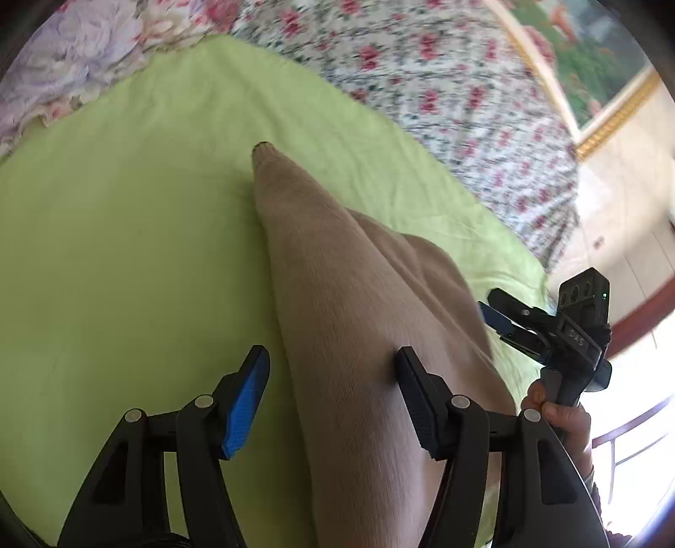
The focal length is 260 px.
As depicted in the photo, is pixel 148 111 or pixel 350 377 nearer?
pixel 350 377

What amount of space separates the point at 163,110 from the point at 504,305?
0.39 m

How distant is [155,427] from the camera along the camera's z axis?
6.2 cm

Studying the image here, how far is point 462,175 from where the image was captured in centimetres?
51.4

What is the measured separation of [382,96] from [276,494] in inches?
21.50

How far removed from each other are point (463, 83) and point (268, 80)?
1.131ft

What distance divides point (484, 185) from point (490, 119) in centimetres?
18.6

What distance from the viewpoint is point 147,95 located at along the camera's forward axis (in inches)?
6.66

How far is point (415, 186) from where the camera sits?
409 mm

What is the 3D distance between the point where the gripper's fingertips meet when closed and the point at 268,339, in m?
0.06

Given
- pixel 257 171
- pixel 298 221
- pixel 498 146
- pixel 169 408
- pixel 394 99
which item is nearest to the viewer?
pixel 169 408

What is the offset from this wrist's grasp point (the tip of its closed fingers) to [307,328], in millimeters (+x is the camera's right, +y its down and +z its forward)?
(-12, -13, -5)

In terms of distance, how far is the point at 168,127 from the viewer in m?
0.18

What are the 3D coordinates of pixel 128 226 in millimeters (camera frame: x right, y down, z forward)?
(-137, -38, 132)

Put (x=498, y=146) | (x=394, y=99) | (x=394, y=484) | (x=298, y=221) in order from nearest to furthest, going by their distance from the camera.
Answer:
(x=394, y=484) → (x=298, y=221) → (x=394, y=99) → (x=498, y=146)

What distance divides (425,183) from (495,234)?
1.003ft

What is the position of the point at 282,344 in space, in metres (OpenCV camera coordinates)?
(-0.034, 0.041, 0.171)

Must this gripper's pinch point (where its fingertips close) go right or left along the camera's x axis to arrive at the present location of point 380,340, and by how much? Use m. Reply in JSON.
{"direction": "right", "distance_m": 0.023}

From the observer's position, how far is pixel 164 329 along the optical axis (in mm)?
125

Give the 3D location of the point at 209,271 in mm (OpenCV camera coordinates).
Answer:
(-82, -8, 159)

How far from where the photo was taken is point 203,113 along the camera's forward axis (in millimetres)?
209

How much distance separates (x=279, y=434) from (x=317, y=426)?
47 millimetres

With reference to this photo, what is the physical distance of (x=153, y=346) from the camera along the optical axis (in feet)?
0.38

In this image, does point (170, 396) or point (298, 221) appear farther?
point (298, 221)

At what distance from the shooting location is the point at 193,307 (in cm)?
14.2

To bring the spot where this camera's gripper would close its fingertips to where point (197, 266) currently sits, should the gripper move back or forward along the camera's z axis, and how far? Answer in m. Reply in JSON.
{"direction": "forward", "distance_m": 0.025}

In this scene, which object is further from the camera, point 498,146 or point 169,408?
point 498,146
